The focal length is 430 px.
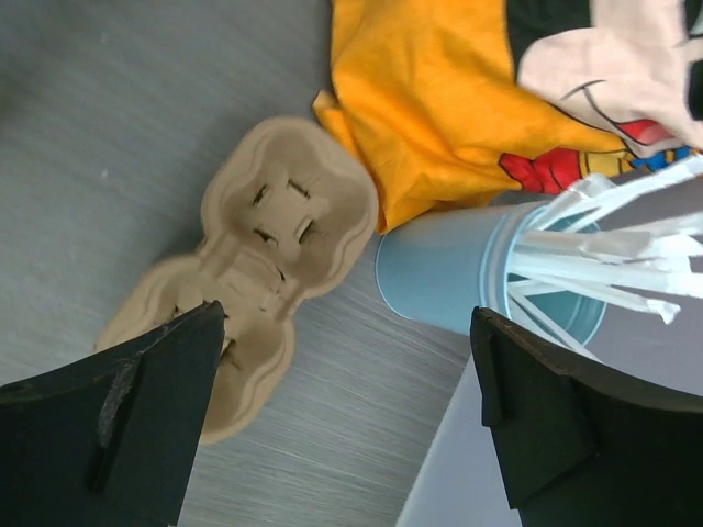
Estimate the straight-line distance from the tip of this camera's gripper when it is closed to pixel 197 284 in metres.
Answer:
0.157

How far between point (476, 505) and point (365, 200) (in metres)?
0.300

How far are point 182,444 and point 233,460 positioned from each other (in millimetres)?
264

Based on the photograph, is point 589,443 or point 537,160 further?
point 537,160

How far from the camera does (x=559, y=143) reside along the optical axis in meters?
0.315

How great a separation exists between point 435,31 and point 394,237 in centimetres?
16.5

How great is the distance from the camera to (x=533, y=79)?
0.275 meters

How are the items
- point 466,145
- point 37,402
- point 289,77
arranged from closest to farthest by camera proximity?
point 37,402 < point 466,145 < point 289,77

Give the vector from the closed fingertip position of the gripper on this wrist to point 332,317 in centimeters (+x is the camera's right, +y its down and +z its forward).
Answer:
(-1.6, 3.0, 23.0)

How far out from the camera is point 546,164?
1.111 feet

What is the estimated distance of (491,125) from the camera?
0.309m

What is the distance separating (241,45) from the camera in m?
0.330

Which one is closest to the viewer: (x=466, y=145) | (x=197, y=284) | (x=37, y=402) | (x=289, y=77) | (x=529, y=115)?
(x=37, y=402)

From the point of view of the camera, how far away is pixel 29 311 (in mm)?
280

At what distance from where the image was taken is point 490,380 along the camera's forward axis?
0.126 meters

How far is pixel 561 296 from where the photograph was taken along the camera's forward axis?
32.6 cm

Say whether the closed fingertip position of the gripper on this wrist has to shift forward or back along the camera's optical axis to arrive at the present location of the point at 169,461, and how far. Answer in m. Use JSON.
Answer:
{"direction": "back", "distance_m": 0.044}

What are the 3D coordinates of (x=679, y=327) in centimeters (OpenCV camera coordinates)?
(27.1, 5.4, 35.4)

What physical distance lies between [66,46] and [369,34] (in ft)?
0.666

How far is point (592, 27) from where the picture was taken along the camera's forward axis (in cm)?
26.0

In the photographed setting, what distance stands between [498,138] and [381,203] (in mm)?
100

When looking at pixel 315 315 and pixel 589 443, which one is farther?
pixel 315 315

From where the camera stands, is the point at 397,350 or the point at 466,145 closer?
the point at 466,145

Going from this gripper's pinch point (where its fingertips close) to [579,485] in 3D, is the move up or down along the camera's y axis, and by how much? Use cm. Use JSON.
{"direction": "down", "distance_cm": 2.3}

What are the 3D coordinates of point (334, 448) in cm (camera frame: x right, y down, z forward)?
(-1.7, 16.8, 38.9)

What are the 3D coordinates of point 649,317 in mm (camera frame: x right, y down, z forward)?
(262, 48, 375)

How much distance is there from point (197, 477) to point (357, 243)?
0.224 metres
